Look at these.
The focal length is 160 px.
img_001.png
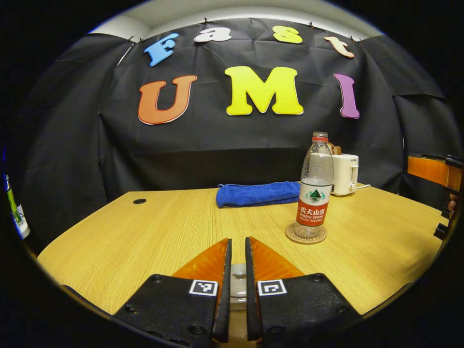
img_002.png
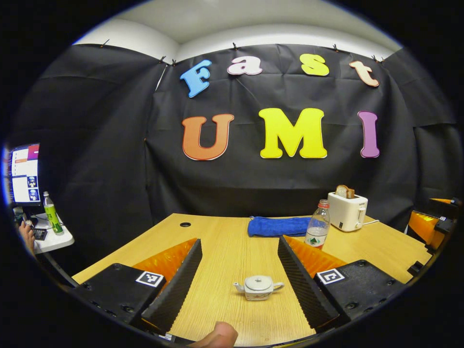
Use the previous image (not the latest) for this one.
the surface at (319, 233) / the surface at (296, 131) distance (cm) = 50.6
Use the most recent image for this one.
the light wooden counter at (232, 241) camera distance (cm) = 51.7
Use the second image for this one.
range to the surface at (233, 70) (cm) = 80.9
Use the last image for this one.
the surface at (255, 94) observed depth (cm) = 76.5
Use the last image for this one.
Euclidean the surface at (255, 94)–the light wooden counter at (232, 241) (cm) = 84.4
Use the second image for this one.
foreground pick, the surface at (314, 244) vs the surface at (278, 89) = surface at (314, 244)
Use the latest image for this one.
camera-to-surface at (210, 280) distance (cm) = 29.5
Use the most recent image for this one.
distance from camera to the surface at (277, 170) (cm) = 73.0
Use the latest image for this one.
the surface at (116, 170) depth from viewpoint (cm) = 68.9
